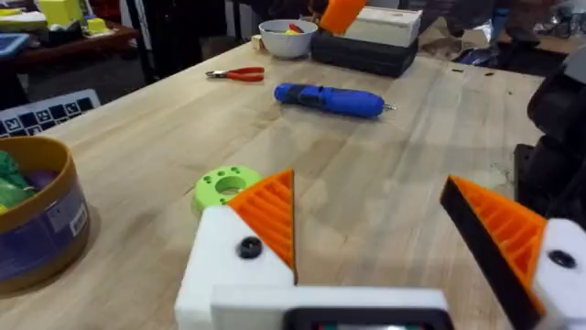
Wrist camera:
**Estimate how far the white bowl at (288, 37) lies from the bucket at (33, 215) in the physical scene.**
Best guess: 26.2 inches.

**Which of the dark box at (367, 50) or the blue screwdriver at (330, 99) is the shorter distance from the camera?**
It's the blue screwdriver.

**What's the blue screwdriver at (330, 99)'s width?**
That'd be about 1.8 inches.

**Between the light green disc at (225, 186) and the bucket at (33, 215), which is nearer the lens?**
Going with the bucket.

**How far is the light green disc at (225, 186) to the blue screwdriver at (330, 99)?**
I get 10.8 inches.

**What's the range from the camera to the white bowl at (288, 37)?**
It's about 31.7 inches away.

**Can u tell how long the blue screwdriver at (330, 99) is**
It's 8.9 inches long.

